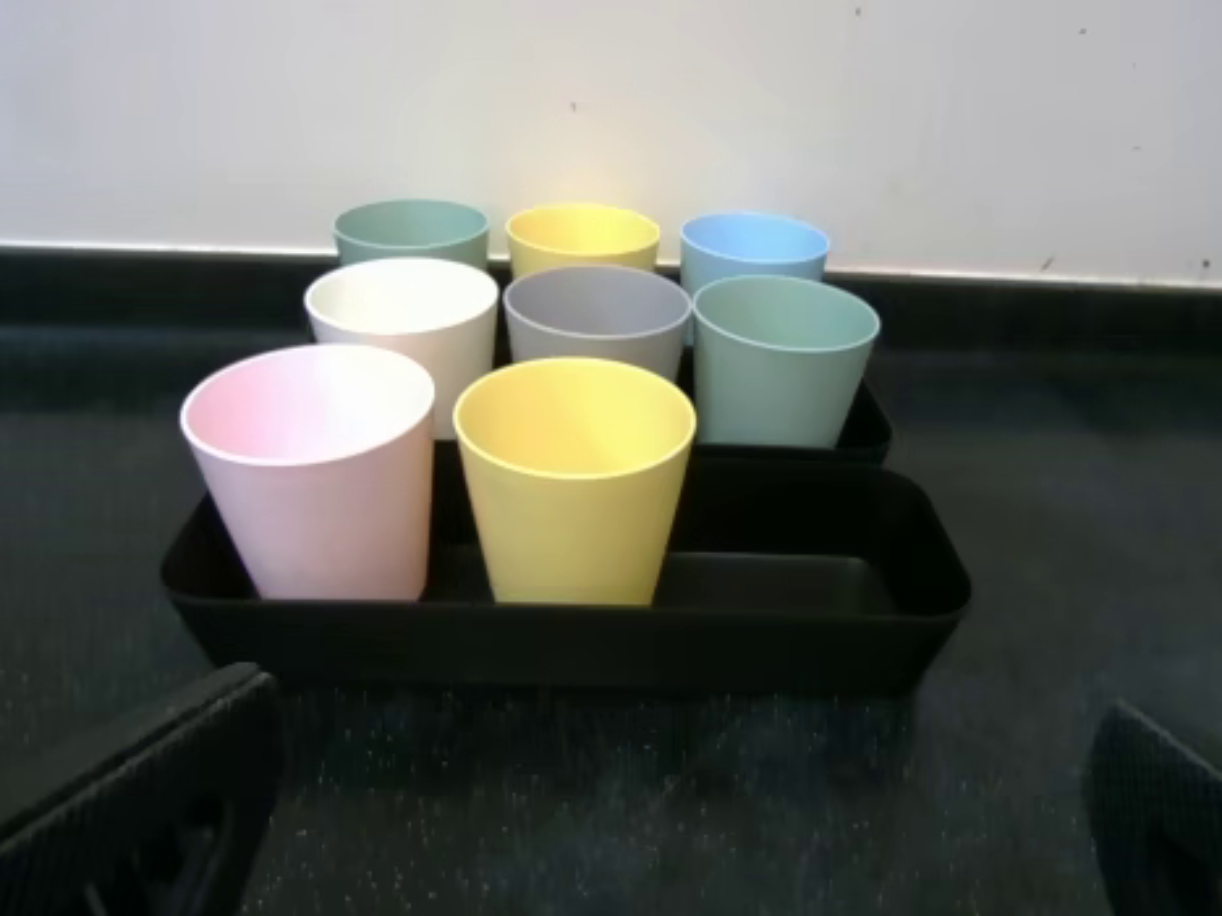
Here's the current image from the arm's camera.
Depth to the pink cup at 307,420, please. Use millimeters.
Close to 296 mm.

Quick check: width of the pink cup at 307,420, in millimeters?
Just about 66 mm.

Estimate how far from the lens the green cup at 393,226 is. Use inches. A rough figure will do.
Roughly 17 in.

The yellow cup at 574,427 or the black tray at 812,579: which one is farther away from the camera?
The black tray.

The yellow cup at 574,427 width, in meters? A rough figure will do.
Best guess: 0.06 m.

